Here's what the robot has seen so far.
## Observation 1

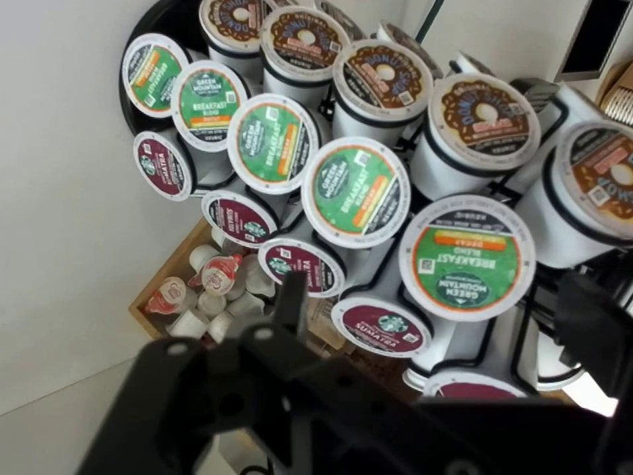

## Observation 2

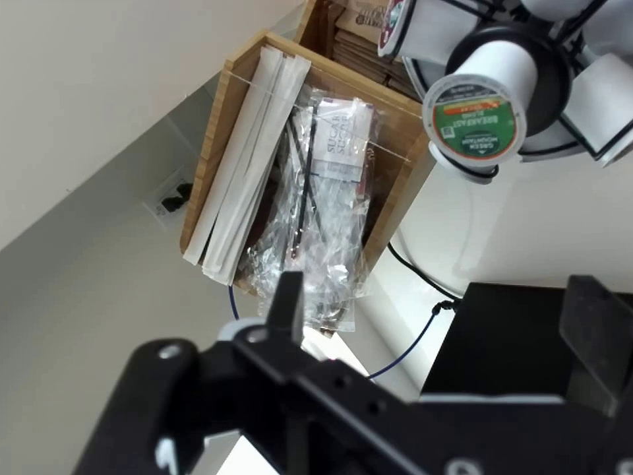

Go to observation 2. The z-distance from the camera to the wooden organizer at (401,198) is 37.7 cm.
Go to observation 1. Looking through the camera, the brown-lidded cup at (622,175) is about 16.8 cm away.
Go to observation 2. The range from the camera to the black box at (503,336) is 81.7 cm.
